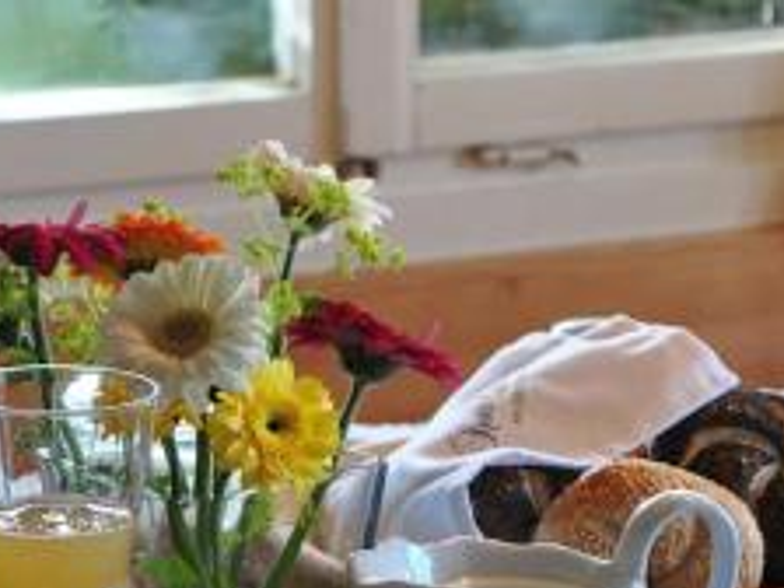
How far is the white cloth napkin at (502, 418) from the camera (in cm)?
147.9
